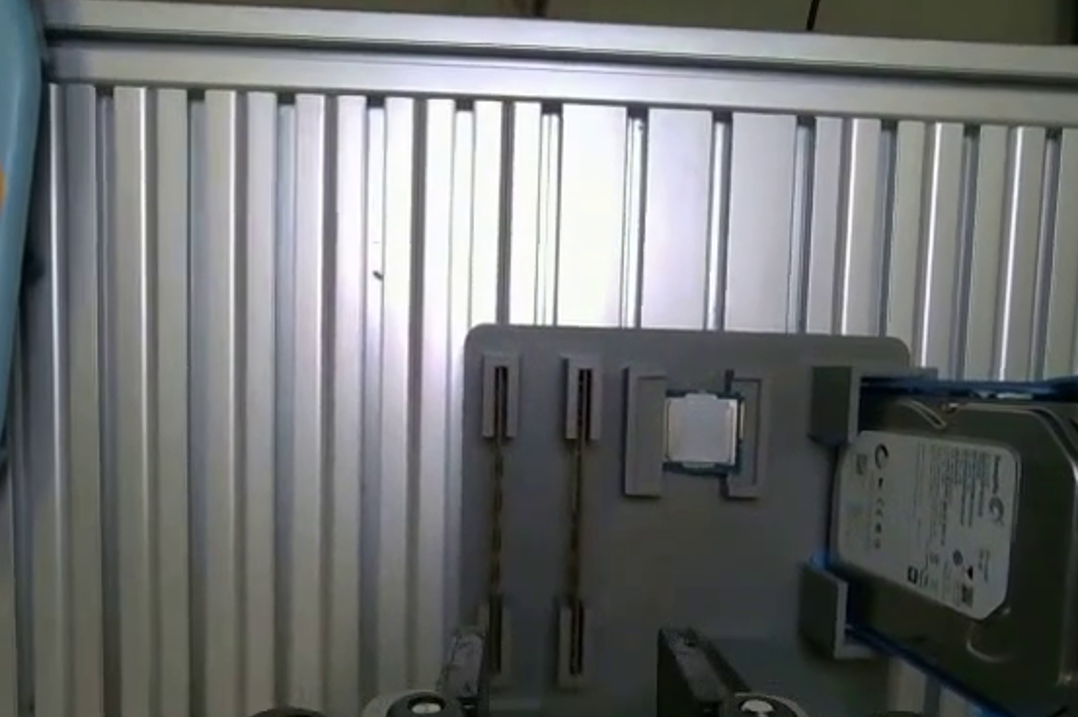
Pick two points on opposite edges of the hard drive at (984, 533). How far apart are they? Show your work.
Physical size: about 10.5 cm
Endpoints: (977, 700), (992, 387)
Size in the image = sqrt((992 - 977)^2 + (700 - 387)^2) = 313 px
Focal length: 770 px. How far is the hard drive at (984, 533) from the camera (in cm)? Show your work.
Distance = focal length * physical size / size in the image = 770 * 10.5 / 313 = 25.8 cm
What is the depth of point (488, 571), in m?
0.352
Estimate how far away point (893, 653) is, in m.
0.304
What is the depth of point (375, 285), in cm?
35.1
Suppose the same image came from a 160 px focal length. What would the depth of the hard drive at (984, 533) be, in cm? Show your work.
Distance = focal length * physical size / size in the image = 160 * 10.5 / 313 = 5.4 cm
